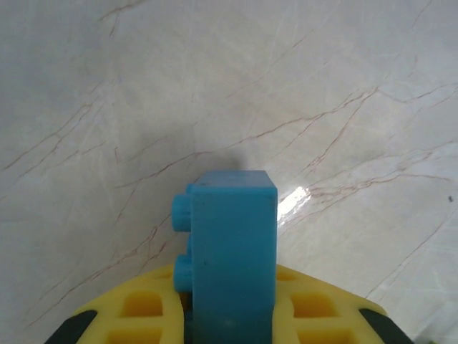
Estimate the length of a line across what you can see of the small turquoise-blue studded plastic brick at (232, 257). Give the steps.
Real span: about 2.4 cm
Edges: (178, 257), (275, 257)
Apparent span = 275 - 178 = 97 px
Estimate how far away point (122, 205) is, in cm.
9.1
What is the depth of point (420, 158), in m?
0.12
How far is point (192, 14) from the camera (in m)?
0.09
